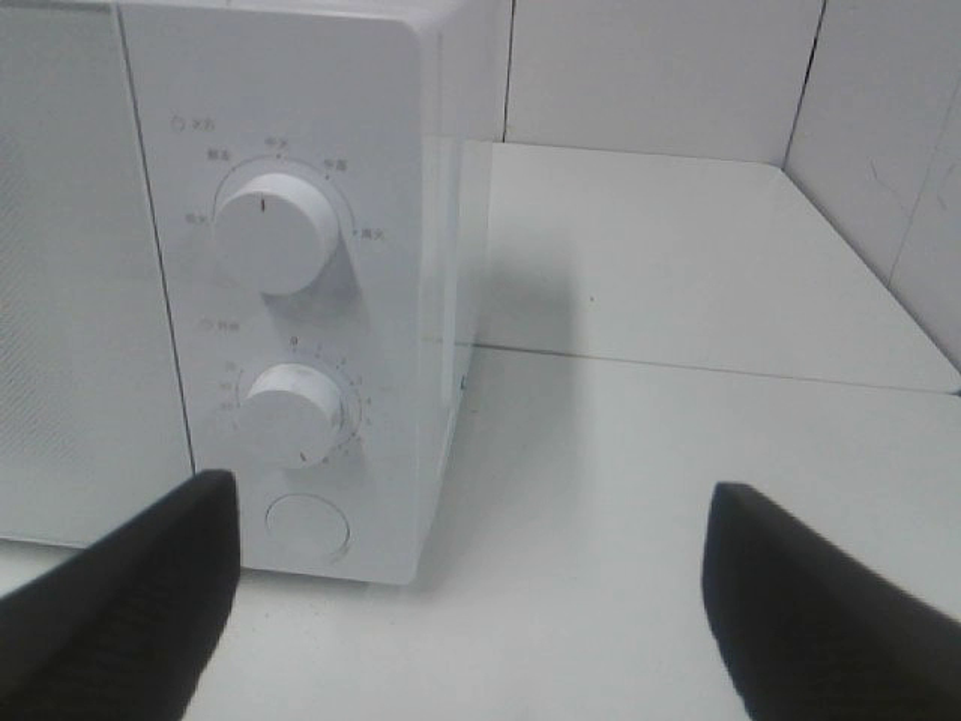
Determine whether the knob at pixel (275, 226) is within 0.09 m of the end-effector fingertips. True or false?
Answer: False
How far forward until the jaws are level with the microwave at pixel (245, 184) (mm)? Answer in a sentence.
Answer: The forward offset of the microwave at pixel (245, 184) from the gripper's fingertips along the gripper's pointing direction is 150 mm.
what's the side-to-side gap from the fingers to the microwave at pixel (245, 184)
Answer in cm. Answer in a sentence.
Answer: With respect to the gripper tips, the lateral displacement of the microwave at pixel (245, 184) is 7.5 cm left.
